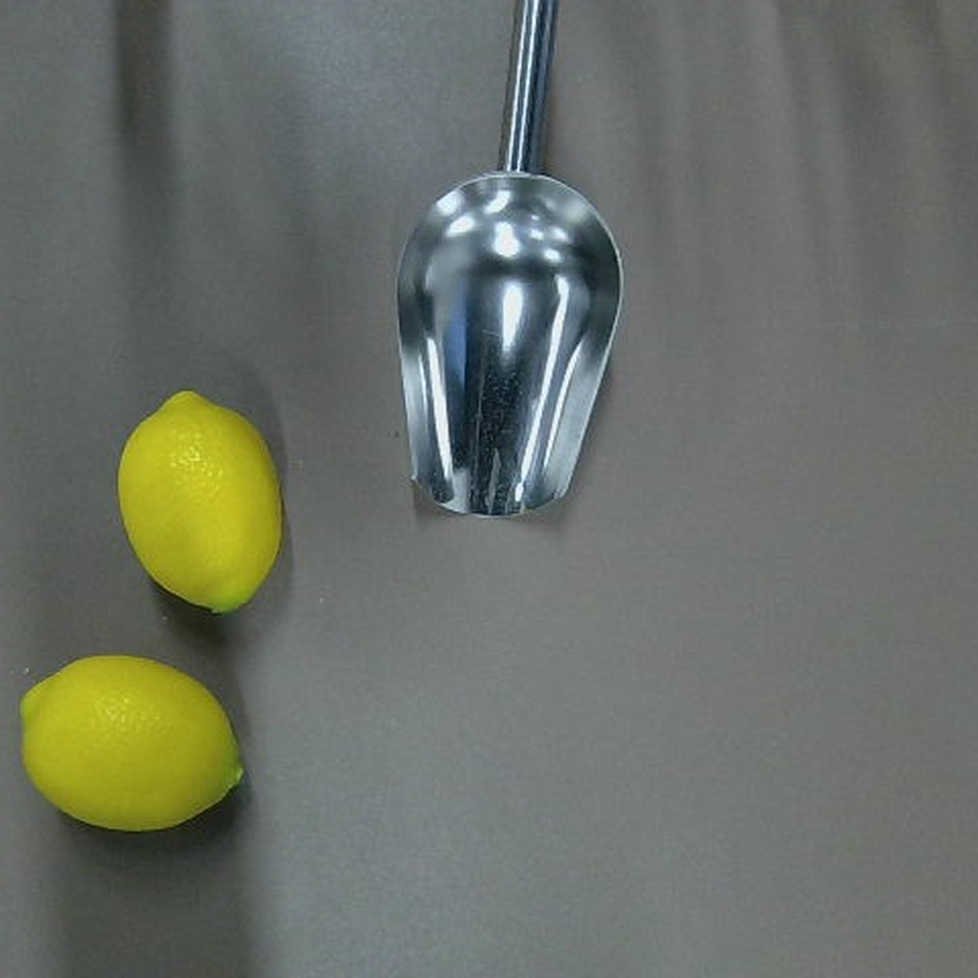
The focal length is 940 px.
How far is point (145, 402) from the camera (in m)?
0.43
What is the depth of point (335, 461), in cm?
43.2
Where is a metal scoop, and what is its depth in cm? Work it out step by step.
Position in the image: (508, 274)
Edge pixels: (509, 86), (509, 514)
Apparent span = 514 − 86 = 428 px
Physical span ≈ 18.4 cm
Distance from the camera = focal length × physical span ÷ apparent span = 940 × 18.4 ÷ 428 = 40.4 cm
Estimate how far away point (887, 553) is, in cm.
44.0
